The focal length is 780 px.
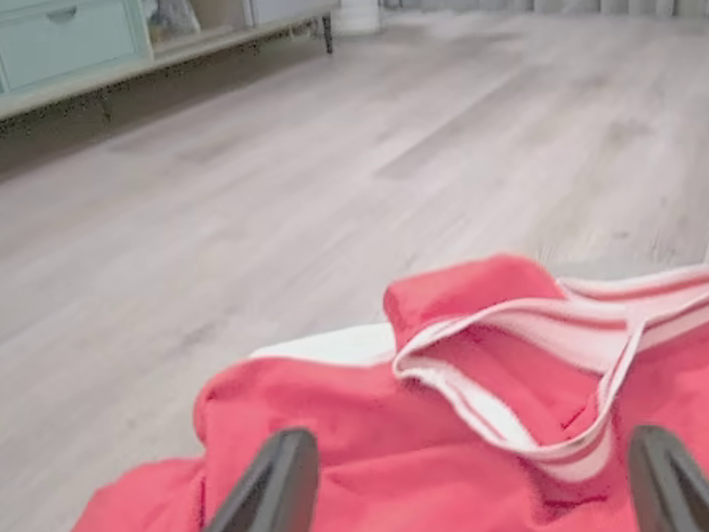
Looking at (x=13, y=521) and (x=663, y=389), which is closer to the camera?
(x=663, y=389)

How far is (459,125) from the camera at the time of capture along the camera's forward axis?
2110 mm

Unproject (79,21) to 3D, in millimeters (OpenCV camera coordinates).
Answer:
(-641, -569, 2065)

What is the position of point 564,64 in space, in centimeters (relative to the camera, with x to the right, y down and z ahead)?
(71.0, -67.4, 267.8)

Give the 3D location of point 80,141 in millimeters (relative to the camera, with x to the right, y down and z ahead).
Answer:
(-706, -315, 2238)

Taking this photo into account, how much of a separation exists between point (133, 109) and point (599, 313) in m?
2.404

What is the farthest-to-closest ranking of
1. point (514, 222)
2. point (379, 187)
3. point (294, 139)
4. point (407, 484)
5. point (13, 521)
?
point (294, 139) → point (379, 187) → point (514, 222) → point (13, 521) → point (407, 484)

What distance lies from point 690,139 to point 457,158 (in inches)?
22.58

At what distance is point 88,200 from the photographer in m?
1.788

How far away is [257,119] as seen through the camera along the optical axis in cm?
230.7

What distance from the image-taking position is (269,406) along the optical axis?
26.0 centimetres

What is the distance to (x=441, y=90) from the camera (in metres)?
2.453

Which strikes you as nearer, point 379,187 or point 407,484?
point 407,484

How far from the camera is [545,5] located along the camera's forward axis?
12.289 feet

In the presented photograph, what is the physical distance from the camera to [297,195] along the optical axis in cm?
171.8

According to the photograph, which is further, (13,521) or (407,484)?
(13,521)

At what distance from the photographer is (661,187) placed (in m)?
1.580

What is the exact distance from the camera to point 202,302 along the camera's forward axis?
1295mm

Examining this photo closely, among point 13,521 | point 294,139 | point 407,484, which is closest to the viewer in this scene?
point 407,484

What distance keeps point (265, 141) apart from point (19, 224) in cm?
64.4

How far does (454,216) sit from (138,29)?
112.5cm

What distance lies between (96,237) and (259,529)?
1.583m

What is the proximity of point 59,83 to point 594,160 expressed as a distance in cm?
126.2
